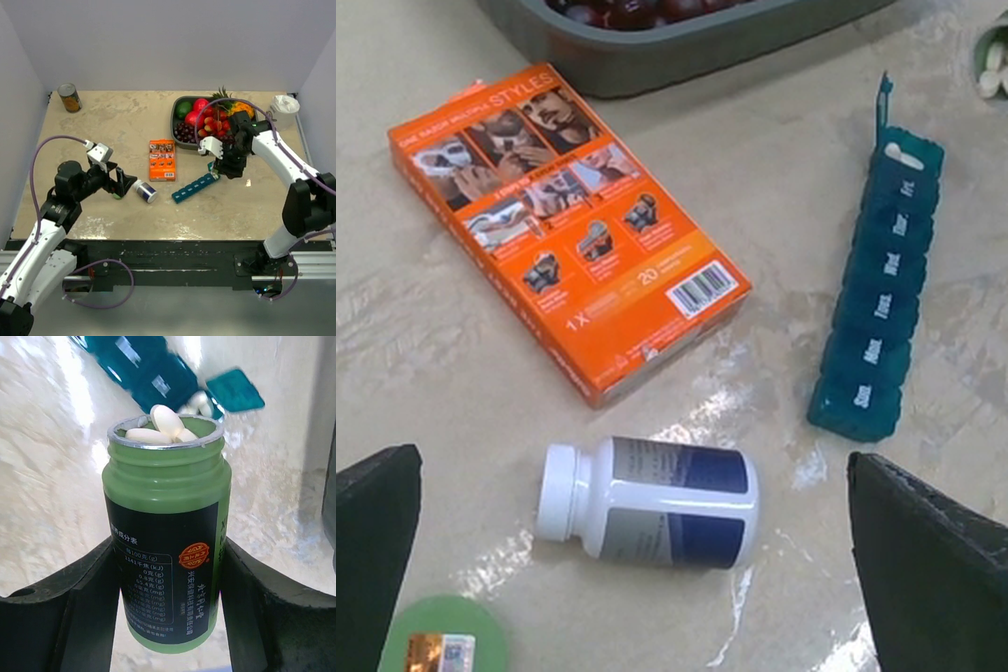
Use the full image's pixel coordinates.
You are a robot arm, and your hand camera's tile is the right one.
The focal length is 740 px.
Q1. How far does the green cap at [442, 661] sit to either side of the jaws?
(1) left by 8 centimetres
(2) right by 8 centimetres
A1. (1) left by 8 centimetres

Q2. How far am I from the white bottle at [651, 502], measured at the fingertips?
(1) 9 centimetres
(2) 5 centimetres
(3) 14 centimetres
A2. (3) 14 centimetres

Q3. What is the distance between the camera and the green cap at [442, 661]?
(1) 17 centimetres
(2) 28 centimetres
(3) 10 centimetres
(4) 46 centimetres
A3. (2) 28 centimetres

